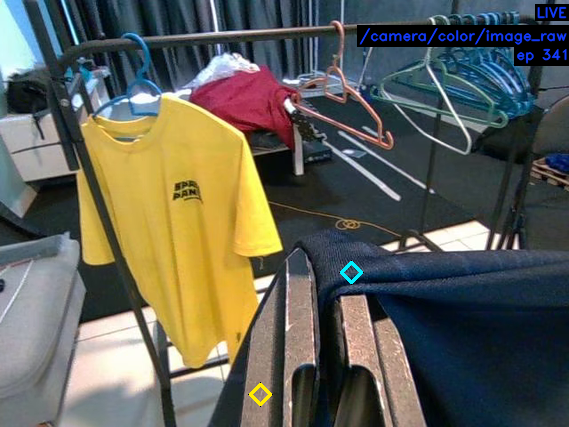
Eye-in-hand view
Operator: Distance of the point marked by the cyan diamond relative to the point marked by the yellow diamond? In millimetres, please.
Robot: about 32 millimeters
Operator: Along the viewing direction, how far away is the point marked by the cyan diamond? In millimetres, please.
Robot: about 81 millimeters
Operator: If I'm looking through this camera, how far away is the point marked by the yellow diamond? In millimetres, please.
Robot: about 61 millimeters
